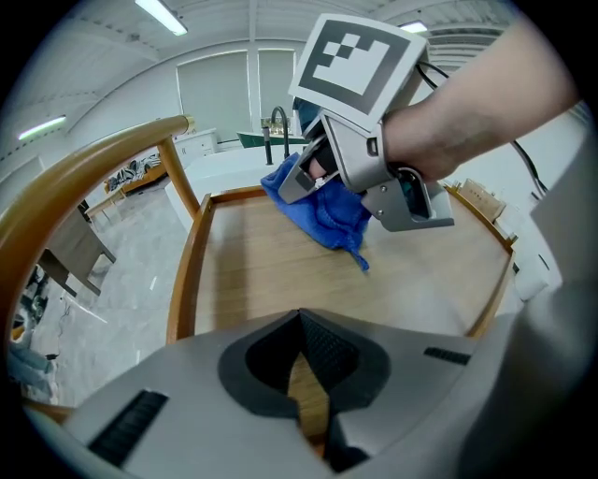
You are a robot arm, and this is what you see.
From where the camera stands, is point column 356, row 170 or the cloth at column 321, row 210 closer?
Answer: point column 356, row 170
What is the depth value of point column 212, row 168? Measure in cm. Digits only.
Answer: 72.1
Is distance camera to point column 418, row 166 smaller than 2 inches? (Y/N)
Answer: N
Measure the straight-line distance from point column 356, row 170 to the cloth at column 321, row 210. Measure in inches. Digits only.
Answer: 2.9
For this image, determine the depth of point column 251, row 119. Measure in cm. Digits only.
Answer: 264.5
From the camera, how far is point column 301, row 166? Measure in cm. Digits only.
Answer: 12.0
